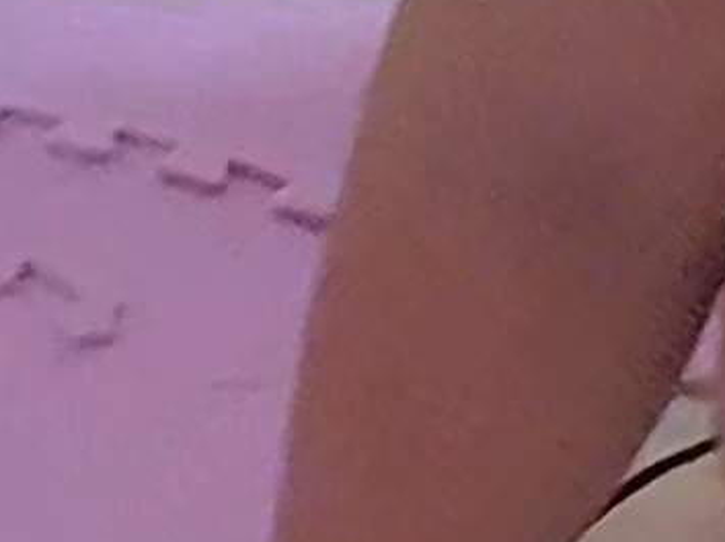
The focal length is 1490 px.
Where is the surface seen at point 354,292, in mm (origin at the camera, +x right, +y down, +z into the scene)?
(-2, 5, 341)

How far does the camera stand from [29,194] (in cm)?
66.3

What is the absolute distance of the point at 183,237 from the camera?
2.125ft

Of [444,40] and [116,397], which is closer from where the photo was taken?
[444,40]

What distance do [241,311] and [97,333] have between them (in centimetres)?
6.1

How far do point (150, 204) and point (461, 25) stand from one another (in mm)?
363

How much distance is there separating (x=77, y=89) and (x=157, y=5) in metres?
0.067

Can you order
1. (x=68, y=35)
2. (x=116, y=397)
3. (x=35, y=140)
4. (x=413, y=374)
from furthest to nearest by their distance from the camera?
(x=68, y=35), (x=35, y=140), (x=116, y=397), (x=413, y=374)

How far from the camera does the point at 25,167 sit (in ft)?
2.242

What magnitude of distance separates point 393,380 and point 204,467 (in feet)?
0.961

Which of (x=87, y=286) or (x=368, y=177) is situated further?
(x=87, y=286)

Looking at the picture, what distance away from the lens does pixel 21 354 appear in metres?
0.607

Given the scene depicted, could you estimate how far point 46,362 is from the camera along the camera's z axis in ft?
1.994

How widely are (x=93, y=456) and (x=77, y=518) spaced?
0.026m

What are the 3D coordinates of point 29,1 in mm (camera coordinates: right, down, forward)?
(-176, -143, 782)

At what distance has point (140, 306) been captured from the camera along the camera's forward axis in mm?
626

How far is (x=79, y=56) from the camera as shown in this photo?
0.774 metres

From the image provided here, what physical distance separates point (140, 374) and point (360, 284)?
11.62 inches

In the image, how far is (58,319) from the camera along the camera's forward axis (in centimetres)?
61.7

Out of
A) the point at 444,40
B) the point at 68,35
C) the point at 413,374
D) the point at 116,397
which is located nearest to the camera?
the point at 444,40

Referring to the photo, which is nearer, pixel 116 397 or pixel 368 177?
pixel 368 177

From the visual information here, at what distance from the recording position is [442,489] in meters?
0.365

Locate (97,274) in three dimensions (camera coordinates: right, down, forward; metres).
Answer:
(-0.112, 0.001, 0.632)
